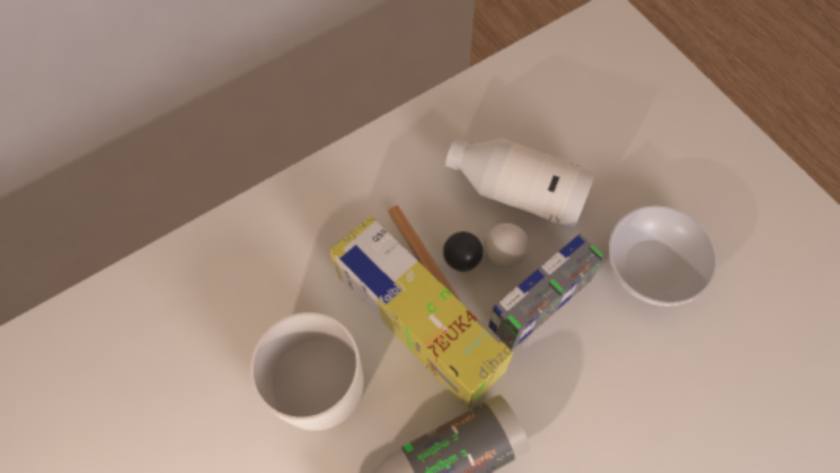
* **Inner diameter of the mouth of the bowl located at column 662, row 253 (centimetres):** 9.8 cm
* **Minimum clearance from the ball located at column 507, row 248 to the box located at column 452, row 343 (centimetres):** 6.6 cm
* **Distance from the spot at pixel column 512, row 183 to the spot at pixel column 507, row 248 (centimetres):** 6.6 cm
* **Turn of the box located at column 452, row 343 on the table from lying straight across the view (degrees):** 46 deg
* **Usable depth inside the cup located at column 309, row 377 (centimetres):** 6.6 cm
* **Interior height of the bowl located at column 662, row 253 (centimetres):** 3.0 cm
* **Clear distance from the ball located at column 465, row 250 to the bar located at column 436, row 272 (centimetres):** 0.9 cm
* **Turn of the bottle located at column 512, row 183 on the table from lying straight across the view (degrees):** 24 deg
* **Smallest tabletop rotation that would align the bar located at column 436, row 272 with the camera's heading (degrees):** 29 deg
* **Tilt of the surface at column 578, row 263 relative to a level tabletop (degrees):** 0 deg
